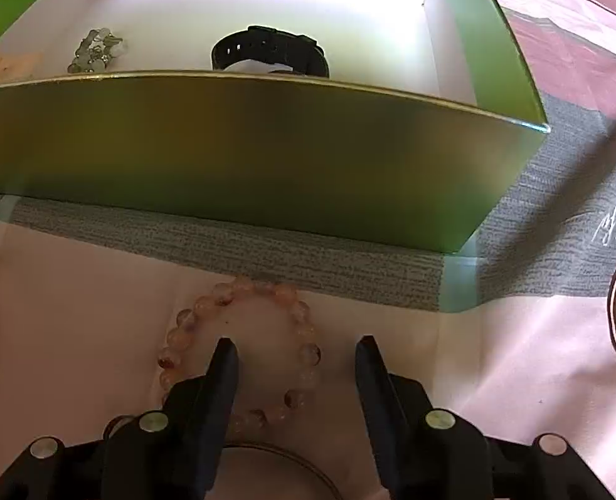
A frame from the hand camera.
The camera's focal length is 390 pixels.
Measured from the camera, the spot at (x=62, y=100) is 91 mm away.
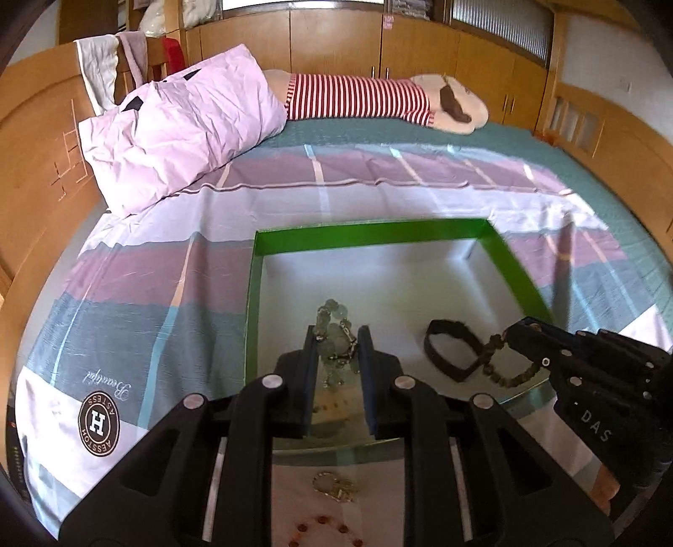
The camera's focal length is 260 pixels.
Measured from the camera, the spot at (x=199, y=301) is 273 mm away.
